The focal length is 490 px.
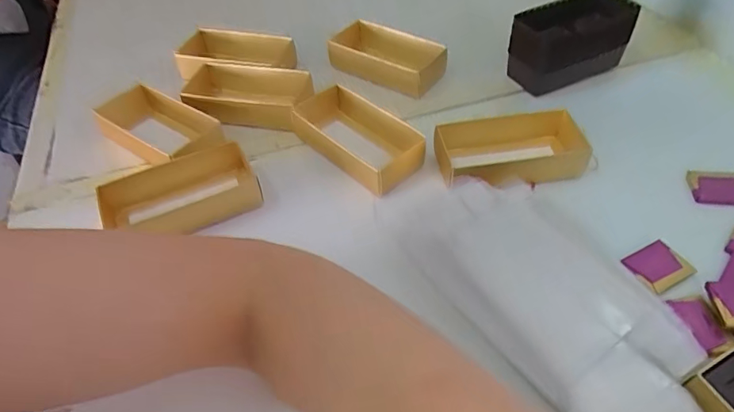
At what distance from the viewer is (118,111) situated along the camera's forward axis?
495 mm

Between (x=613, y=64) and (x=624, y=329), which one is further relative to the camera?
(x=613, y=64)

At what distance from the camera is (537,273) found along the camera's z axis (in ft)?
1.007

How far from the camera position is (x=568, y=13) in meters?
0.487

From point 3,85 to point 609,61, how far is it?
921mm

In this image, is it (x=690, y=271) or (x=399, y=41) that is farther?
(x=399, y=41)

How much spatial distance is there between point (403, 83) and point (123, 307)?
0.381 m

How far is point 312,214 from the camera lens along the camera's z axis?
0.391 meters

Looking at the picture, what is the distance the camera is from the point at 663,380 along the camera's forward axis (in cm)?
26.4

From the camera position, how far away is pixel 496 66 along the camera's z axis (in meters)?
0.485

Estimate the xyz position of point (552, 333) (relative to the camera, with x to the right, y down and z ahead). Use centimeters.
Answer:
(10.6, 7.3, 28.2)

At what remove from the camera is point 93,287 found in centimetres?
21.0

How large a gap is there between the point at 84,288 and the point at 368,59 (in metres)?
0.359

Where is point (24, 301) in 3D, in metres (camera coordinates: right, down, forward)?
(-0.135, 0.038, 0.193)

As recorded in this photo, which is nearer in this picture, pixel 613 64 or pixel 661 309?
pixel 661 309

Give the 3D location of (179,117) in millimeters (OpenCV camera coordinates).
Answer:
(-179, -84, 468)

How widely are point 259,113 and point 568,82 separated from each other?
0.298 meters

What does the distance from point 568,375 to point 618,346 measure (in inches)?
1.41

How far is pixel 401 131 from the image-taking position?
16.34 inches

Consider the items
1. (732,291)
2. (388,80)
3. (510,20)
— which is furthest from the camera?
(388,80)

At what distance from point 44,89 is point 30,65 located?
0.388m

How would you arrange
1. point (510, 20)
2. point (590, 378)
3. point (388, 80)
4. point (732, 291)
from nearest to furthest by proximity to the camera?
point (590, 378) < point (732, 291) < point (510, 20) < point (388, 80)

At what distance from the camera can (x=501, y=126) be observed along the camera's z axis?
16.64 inches
